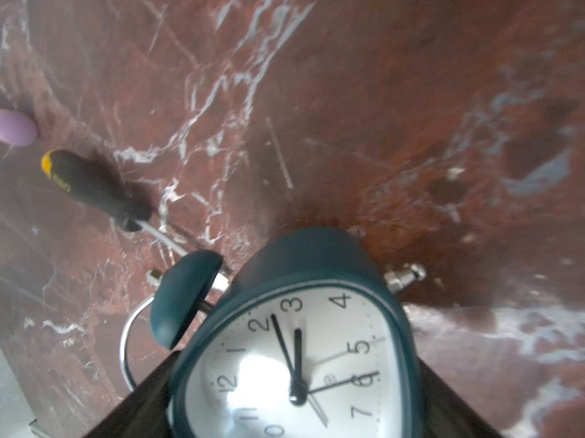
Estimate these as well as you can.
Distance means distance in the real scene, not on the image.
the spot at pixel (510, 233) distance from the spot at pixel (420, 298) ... 0.042m.
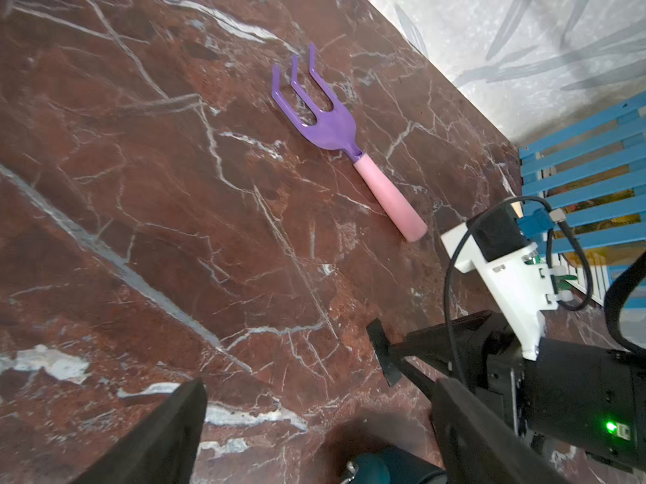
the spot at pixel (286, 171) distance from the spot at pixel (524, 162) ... 0.491m.
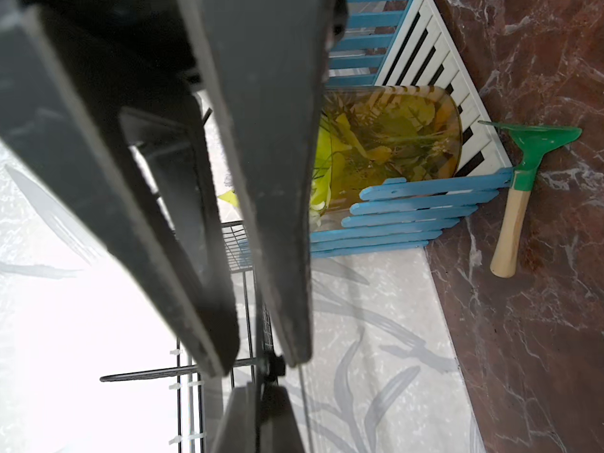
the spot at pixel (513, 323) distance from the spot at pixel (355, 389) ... 0.228m.
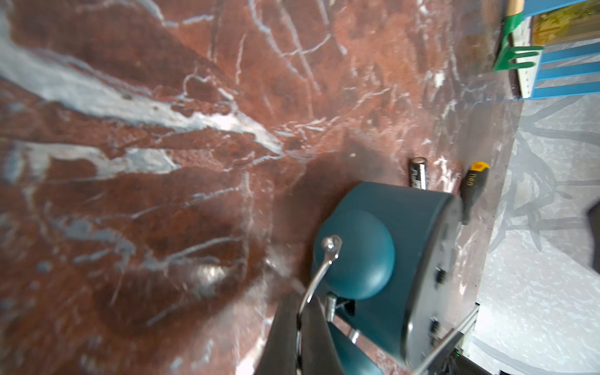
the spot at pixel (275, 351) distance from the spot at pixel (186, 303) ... 0.043m.
